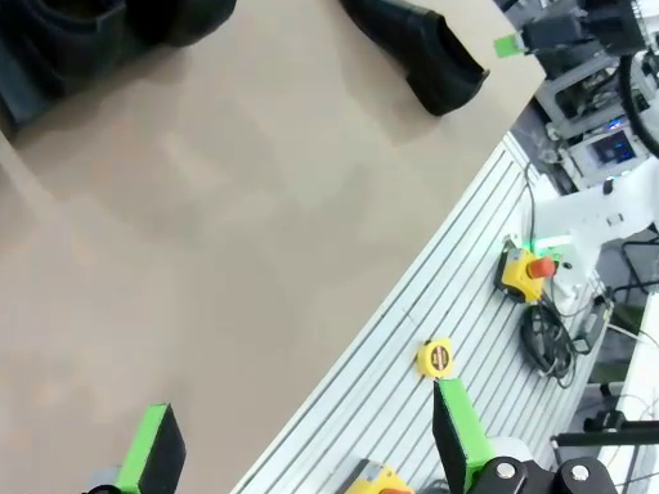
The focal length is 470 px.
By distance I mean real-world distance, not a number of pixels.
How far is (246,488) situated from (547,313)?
0.671 meters

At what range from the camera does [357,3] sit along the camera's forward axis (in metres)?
0.599

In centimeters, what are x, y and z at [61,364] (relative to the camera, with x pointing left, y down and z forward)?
(22.8, 9.9, 34.3)

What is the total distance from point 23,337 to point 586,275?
39.04 inches

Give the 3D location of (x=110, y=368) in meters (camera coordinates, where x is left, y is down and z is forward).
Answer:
(0.190, 0.105, 0.365)

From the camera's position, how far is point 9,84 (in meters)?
0.304

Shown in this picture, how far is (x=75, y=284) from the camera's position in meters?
0.365

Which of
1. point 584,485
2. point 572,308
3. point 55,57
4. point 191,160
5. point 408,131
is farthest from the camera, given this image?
point 572,308

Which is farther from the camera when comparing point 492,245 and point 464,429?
point 492,245

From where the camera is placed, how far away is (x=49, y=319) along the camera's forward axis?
1.139 feet

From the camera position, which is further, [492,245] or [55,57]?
[492,245]

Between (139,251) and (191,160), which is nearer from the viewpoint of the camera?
(139,251)

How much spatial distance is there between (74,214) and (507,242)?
0.772 metres

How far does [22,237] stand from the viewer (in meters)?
0.349

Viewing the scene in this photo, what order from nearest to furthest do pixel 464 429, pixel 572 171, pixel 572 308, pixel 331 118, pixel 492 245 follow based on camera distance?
pixel 464 429 → pixel 331 118 → pixel 492 245 → pixel 572 308 → pixel 572 171

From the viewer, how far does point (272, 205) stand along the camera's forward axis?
486 millimetres

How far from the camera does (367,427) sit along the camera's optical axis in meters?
0.642

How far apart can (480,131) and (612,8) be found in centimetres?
35.0

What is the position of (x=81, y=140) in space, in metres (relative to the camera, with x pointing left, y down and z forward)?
(0.234, -0.104, 0.394)

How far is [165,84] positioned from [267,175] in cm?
14.8

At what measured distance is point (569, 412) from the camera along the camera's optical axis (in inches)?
35.80

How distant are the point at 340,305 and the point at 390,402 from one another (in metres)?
0.254

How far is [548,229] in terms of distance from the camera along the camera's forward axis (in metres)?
0.892
